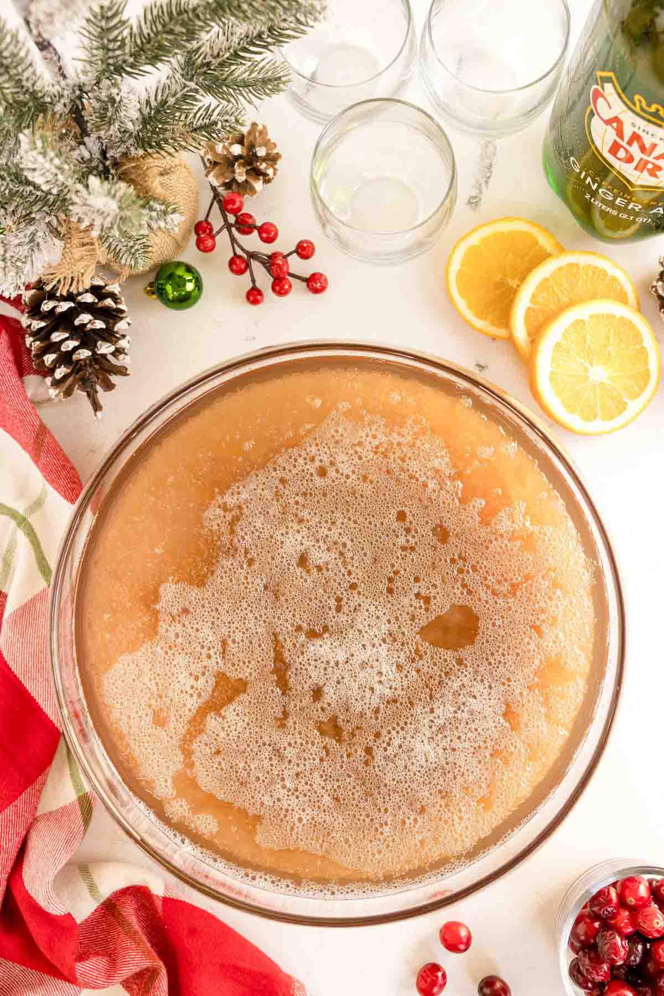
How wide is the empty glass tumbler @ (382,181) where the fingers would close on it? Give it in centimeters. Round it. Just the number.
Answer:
8
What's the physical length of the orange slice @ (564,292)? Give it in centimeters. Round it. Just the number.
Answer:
6
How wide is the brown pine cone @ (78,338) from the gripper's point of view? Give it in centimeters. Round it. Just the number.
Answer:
5
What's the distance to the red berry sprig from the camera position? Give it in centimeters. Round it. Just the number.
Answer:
64
